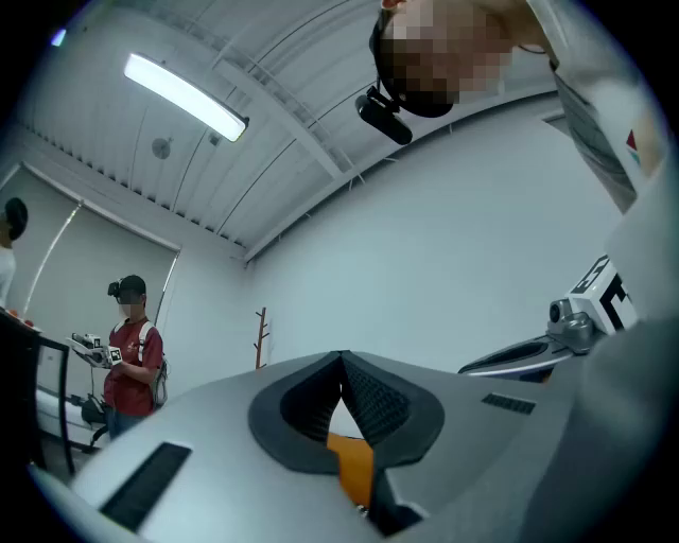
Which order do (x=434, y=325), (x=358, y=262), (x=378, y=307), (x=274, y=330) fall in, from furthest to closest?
(x=274, y=330) → (x=358, y=262) → (x=378, y=307) → (x=434, y=325)

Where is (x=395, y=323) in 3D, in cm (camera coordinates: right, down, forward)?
(30.8, 30.7, 91.2)

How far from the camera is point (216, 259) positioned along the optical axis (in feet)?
6.546

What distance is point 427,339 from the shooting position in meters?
0.776

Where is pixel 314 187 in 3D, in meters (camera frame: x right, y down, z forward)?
(-0.345, -1.012, 1.733)

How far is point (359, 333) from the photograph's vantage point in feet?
3.359

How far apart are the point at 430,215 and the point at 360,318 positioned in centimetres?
87.5

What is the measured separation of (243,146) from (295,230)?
3.704ft

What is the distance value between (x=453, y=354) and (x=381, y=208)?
1.185 m

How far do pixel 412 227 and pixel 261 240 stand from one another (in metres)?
1.942

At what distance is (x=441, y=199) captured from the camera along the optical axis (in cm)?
99.7

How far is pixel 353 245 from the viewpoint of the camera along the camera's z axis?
132.9 cm

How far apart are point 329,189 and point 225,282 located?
1.920 m

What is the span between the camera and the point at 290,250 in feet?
6.146

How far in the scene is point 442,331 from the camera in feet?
2.442

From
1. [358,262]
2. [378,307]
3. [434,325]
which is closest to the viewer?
[434,325]

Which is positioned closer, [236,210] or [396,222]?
[396,222]

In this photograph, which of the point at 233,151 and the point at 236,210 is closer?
the point at 233,151

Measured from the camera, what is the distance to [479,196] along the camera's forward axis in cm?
82.5

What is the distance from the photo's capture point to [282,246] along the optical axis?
2.020 metres

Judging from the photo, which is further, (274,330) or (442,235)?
(274,330)

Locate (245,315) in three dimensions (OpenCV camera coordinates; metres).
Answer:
(-1.367, 0.593, 1.985)

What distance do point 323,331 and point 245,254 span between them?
2061 millimetres
